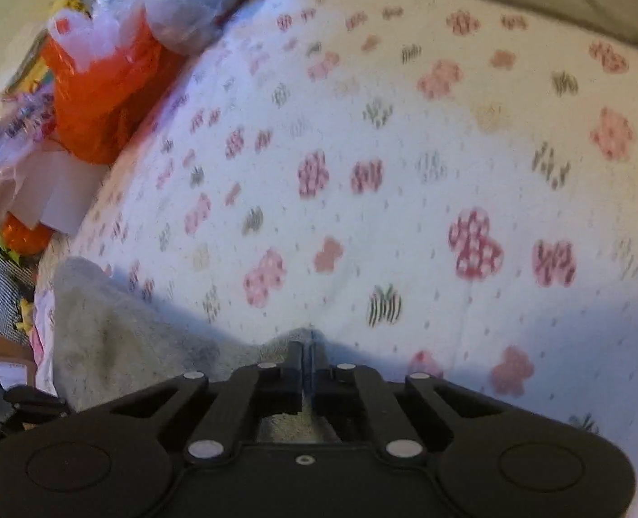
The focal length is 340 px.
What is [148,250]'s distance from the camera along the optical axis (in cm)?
30.2

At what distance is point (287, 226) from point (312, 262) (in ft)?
0.109

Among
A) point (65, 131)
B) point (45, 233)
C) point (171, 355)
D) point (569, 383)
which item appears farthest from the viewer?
point (45, 233)

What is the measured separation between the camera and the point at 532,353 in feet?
0.376

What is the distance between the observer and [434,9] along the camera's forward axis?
0.682 feet

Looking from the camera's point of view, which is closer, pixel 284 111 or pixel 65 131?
pixel 284 111

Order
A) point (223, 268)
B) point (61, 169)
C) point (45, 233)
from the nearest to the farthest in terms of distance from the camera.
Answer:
point (223, 268) → point (61, 169) → point (45, 233)

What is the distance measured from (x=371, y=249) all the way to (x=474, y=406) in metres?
0.111

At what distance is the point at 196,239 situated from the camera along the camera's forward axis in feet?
0.857

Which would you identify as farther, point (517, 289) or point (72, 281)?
point (72, 281)

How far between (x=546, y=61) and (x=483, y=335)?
0.172 meters

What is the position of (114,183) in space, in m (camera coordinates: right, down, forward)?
(-0.311, -0.120, 0.440)

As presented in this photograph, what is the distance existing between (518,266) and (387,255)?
6.5 centimetres

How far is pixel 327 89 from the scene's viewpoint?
23.8 centimetres

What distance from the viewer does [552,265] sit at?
0.396 feet

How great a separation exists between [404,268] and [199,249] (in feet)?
0.539

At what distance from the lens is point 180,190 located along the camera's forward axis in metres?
0.308

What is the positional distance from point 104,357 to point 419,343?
0.210 metres

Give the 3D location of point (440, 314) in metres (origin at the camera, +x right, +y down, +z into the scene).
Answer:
(0.055, 0.024, 0.143)

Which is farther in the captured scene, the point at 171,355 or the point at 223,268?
the point at 223,268

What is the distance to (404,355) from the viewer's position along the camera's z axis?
0.477 ft

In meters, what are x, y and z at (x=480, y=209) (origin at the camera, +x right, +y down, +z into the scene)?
(0.078, -0.024, 0.147)

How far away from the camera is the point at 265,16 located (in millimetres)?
370
